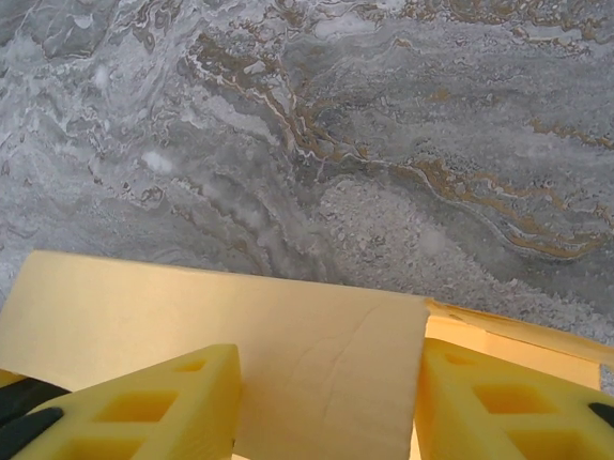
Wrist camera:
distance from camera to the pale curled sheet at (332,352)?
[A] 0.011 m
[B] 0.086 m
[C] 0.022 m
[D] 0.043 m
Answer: [B] 0.086 m
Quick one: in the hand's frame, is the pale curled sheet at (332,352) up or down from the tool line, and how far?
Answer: up: 0.007 m
